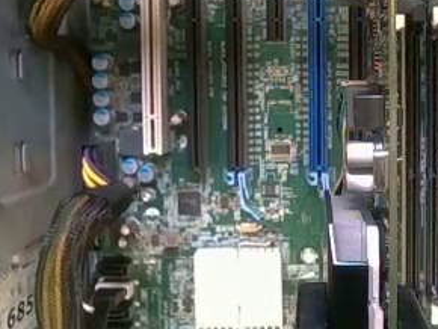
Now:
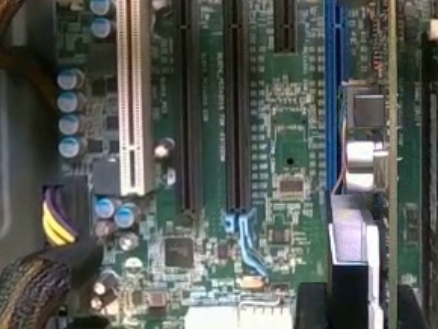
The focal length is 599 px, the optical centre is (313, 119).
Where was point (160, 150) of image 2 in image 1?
[175, 119]
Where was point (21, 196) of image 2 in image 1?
[64, 156]
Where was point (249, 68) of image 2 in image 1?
[247, 54]
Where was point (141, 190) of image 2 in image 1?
[159, 151]
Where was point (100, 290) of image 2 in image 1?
[125, 232]
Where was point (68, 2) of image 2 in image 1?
out of view
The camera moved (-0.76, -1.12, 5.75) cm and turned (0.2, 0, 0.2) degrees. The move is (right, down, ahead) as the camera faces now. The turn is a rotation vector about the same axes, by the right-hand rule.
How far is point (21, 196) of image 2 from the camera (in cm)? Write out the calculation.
Same point in image 1: (64, 156)
Lens distortion: small
Without the rotation = (64, 156) rotated by (-0.2, 0, -0.2) degrees = (64, 159)
Disparity in x = 64 − 21 = 43 px
Pixels from centre = 64 − 313 = -249 px
Depth = (focal length × move right − pixels from centre × move ahead) ÷ disparity = (599 × (-0.76) − (-249) × 5.75) ÷ 43 = (-455.24 − (-1431.75)) ÷ 43 = 976.51 ÷ 43 = 22.7 cm
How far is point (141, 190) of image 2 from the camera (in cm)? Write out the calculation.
Same point in image 1: (159, 151)
Lens distortion: small
Without the rotation = (159, 151) rotated by (-0.2, 0, -0.2) degrees = (159, 154)
Disparity in y = 154 − 190 = -36 px
Pixels from centre = 154 − 119 = 35 px
Depth = (focal length × move down − pixels from centre × move ahead) ÷ disparity = (599 × (-1.12) − 35 × 5.75) ÷ (-36) = (-670.88 − 201.25) ÷ (-36) = -872.13 ÷ (-36) = 24.2 cm
